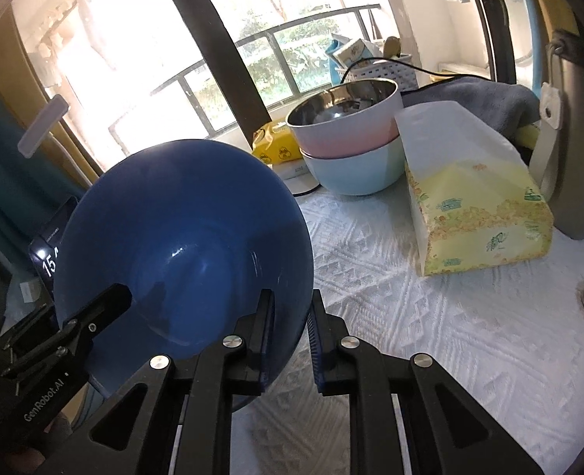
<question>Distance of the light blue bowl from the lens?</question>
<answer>20.6 cm</answer>
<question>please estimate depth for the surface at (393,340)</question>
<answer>14.2 cm</answer>
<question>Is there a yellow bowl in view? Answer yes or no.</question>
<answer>No</answer>
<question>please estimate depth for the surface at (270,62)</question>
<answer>149.1 cm</answer>
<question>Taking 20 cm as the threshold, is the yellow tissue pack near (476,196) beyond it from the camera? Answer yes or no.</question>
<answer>No</answer>
